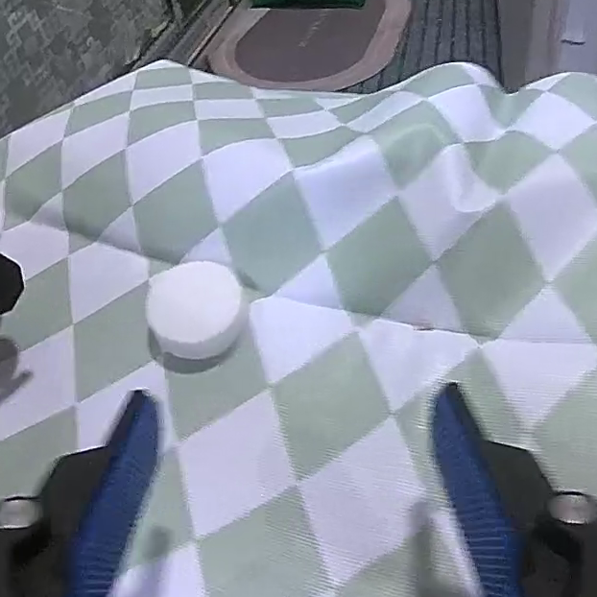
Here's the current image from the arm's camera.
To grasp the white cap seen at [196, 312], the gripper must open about 0.031 m.
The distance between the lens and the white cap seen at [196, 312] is 0.175 m.
